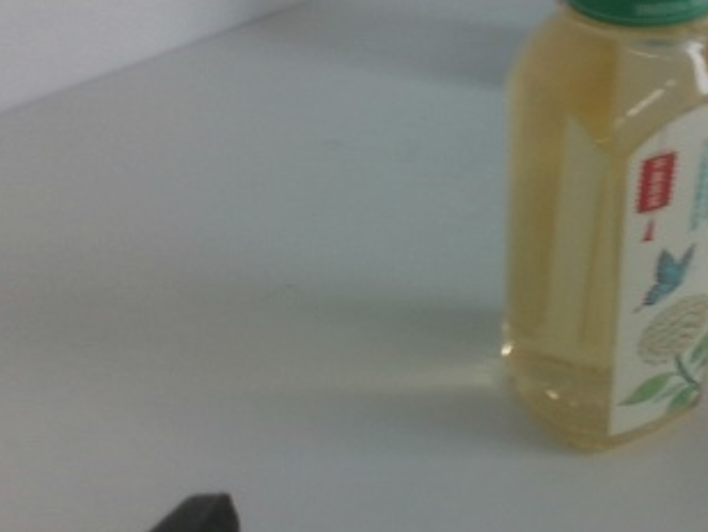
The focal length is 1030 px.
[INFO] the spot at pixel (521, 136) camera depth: 28.5 cm.
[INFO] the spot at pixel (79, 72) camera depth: 56.2 cm.
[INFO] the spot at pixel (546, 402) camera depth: 33.6 cm.
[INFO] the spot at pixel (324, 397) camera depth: 36.5 cm.
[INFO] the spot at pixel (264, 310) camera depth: 40.5 cm.
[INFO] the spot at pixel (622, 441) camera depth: 33.2 cm.
